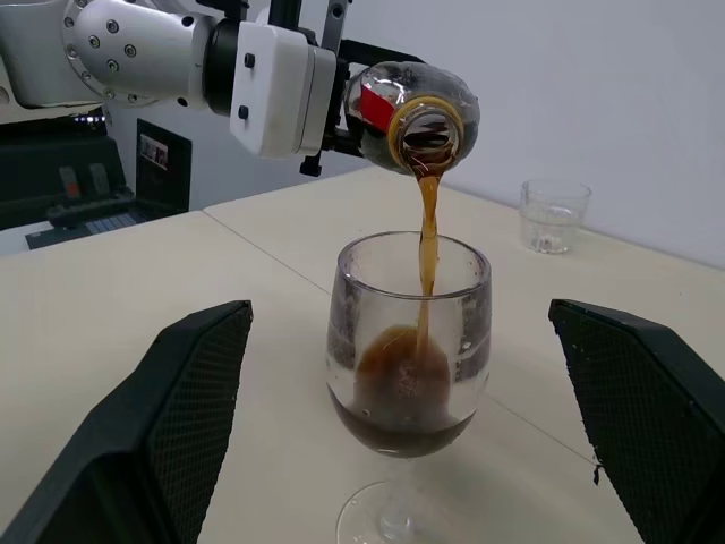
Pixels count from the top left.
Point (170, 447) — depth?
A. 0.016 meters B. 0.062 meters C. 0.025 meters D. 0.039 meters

B. 0.062 meters

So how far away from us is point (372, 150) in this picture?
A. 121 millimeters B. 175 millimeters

B. 175 millimeters

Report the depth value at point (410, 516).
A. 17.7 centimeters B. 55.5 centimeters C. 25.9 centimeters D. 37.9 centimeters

C. 25.9 centimeters

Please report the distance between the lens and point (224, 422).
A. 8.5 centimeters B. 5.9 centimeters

A. 8.5 centimeters

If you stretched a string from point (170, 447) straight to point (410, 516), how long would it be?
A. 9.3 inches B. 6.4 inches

A. 9.3 inches

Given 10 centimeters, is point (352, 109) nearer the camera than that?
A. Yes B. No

B. No

